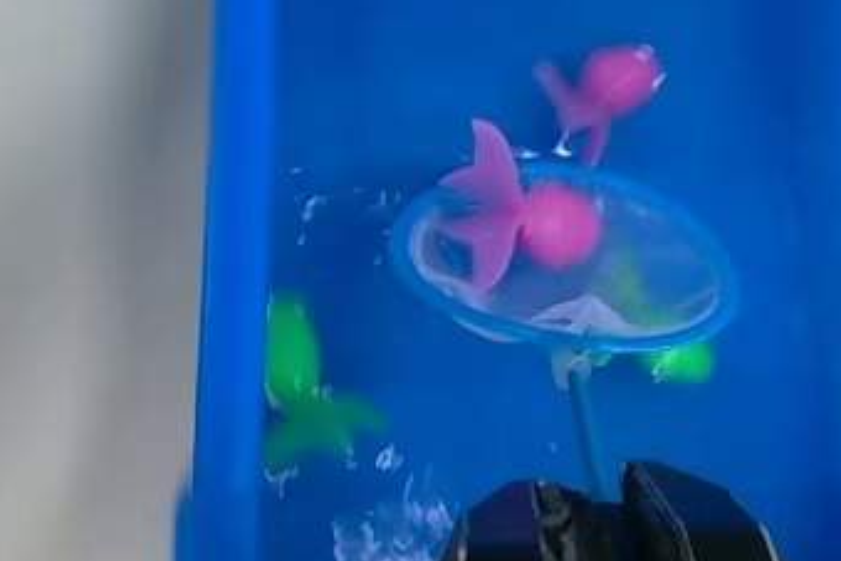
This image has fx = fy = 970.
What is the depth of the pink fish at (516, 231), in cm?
23.1
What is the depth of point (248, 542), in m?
0.155
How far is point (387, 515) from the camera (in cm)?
21.5
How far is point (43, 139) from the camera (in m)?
0.225
